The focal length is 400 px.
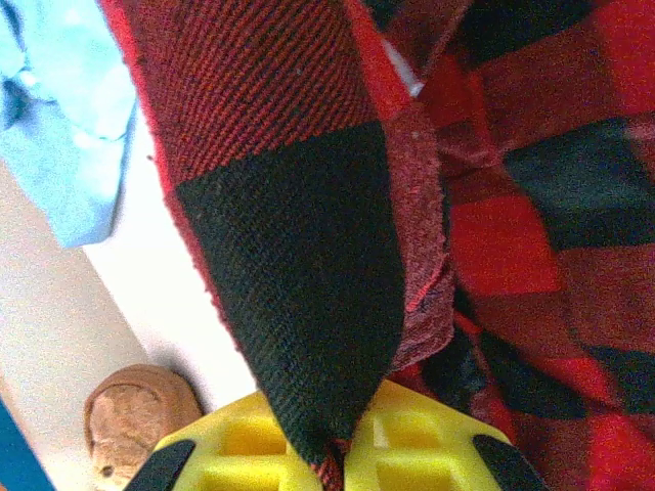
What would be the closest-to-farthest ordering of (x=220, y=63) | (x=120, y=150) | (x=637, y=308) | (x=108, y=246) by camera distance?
(x=220, y=63) < (x=637, y=308) < (x=120, y=150) < (x=108, y=246)

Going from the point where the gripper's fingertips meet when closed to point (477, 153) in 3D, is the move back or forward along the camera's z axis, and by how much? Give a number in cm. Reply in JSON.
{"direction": "forward", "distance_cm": 5.8}

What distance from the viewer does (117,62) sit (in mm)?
268

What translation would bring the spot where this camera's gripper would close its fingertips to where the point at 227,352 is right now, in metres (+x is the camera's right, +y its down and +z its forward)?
(-0.090, 0.060, 0.260)

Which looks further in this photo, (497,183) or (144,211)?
(144,211)

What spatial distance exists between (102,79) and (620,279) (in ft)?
1.036

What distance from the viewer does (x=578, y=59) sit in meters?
0.128

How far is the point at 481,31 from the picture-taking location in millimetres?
144

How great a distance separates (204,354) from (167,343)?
6.7 cm

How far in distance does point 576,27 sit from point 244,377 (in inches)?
13.01

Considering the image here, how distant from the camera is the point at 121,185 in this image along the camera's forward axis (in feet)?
1.180

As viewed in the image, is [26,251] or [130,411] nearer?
[130,411]

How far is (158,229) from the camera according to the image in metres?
0.351

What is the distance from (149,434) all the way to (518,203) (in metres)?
0.372

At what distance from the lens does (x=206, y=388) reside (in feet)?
1.331

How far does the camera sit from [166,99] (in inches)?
2.05

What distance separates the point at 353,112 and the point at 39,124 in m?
0.381

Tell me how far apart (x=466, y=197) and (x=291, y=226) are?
12.9 centimetres

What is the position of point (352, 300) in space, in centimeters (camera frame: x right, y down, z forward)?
(0.4, 0.8, 6.1)

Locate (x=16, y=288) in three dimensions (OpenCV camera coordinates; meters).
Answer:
(-0.370, 0.052, 0.473)

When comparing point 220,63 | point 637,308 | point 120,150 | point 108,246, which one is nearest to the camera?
point 220,63

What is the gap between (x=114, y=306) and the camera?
1.607 ft

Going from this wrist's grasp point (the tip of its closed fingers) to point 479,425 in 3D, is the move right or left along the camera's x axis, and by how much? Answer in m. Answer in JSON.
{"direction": "right", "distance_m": 0.024}

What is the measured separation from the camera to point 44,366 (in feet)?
1.505

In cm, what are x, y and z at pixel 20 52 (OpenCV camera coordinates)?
(-22.3, -14.0, 28.9)

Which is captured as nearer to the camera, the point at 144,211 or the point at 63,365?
the point at 144,211

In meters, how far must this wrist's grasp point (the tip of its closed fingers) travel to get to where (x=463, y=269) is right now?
0.104
